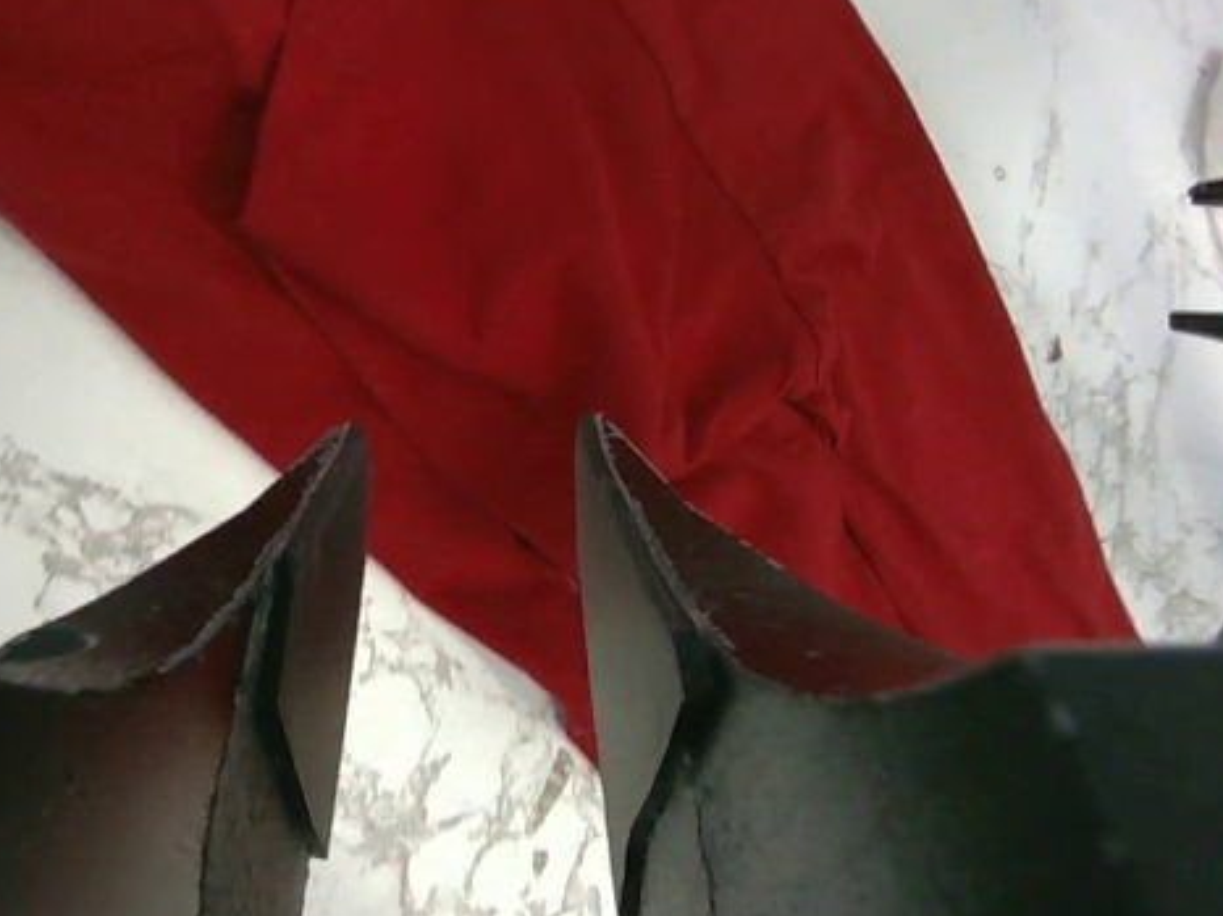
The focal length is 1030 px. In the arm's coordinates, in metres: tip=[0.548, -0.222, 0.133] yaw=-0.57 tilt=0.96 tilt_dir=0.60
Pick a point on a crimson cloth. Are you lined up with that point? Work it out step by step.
Crimson cloth: pixel (405, 48)
Going straight down, the gripper lands at: (251, 389)
Error right in the image ≈ 0.039 m
Error up in the image ≈ 0.082 m
Image right, in the arm's axes = (cos(yaw), sin(yaw)) = (cos(-0.57), sin(-0.57)) = (0.842, -0.540)
Image up, in the arm's axes = (-sin(yaw), cos(yaw)) = (0.540, 0.842)
Move = error right · image right + error up · image up = 0.039 · (0.842, -0.540) + 0.082 · (0.540, 0.842) = (0.077, 0.048) m
Target = tip + move = (0.548, -0.222) + (0.077, 0.048) = (0.625, -0.174) m
Length of the move = √(0.077² + 0.048²) = 0.091 m
Lined up (within 0.02 m)? 0.091 ≥ 0.02, so no
